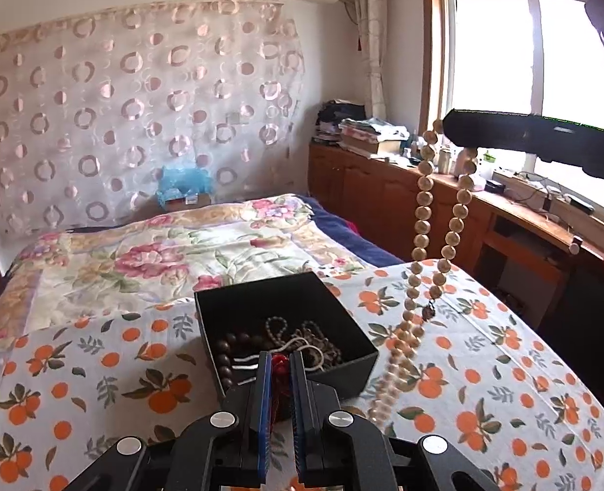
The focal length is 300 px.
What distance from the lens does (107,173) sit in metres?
1.644

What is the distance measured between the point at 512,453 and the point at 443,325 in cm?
18.9

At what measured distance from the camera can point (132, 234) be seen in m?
1.168

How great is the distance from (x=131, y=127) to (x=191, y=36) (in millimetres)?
727

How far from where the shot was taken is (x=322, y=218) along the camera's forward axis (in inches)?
56.23

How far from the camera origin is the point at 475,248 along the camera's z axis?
4.162ft

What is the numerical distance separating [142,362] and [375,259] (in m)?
0.954

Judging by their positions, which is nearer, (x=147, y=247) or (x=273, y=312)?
(x=273, y=312)

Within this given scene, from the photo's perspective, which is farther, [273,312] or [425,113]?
[425,113]

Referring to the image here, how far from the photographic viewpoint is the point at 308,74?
2065 millimetres

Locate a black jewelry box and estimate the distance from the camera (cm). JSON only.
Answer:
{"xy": [359, 344], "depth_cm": 24.9}

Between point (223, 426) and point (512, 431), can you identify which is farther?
point (512, 431)

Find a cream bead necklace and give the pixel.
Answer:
[420, 225]

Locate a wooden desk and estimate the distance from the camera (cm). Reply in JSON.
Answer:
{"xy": [502, 225], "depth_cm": 116.2}

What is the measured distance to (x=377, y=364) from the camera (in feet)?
0.936

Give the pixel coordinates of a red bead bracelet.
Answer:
[279, 366]

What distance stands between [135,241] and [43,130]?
46.78 inches

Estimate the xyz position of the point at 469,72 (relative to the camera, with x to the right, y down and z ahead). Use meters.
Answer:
(1.111, -1.179, 1.539)

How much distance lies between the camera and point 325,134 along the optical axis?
2210mm

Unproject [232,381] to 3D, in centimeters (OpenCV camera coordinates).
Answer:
(-5.3, 10.4, 21.2)

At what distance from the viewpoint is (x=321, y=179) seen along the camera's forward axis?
2.282 metres
